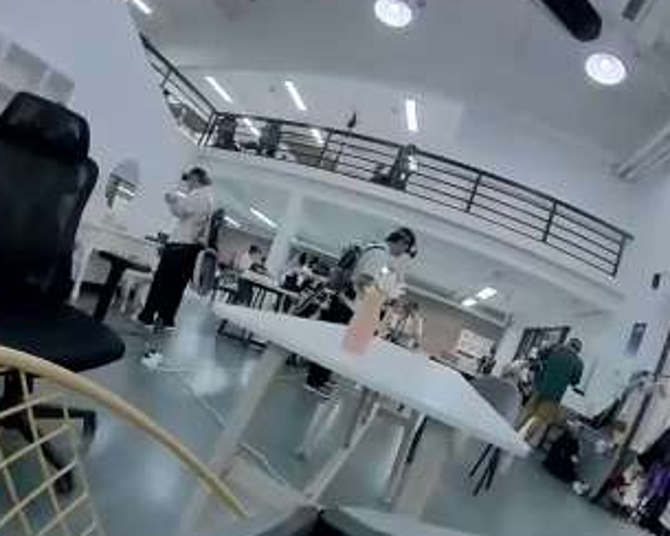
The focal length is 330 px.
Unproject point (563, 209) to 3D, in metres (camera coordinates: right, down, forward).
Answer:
(3.853, -1.130, 5.139)

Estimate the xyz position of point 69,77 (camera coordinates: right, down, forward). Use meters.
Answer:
(-2.234, -1.790, 2.295)

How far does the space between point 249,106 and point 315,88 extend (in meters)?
1.50

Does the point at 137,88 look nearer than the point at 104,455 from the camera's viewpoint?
No

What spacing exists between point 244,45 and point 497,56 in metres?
4.45

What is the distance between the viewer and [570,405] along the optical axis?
13.205 ft

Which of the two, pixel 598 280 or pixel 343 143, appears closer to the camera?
pixel 598 280

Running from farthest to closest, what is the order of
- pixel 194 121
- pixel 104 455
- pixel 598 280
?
1. pixel 194 121
2. pixel 598 280
3. pixel 104 455

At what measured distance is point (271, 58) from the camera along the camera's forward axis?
599.8 centimetres

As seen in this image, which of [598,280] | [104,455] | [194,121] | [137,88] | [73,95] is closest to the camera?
[104,455]

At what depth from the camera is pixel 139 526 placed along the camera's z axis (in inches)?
27.15

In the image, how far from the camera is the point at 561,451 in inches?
124.23

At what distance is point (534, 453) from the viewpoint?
3.62 meters

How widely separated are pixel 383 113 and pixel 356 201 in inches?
79.19

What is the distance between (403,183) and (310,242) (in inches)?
85.84

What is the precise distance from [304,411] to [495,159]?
542.6cm

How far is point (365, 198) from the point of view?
5550mm

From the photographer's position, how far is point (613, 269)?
460.9cm

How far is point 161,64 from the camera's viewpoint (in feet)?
17.41

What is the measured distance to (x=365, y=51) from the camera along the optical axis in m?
5.55

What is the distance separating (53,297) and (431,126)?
6.40m

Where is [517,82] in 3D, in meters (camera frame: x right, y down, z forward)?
(3.033, -3.242, 5.094)

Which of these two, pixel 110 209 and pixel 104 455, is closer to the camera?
pixel 104 455
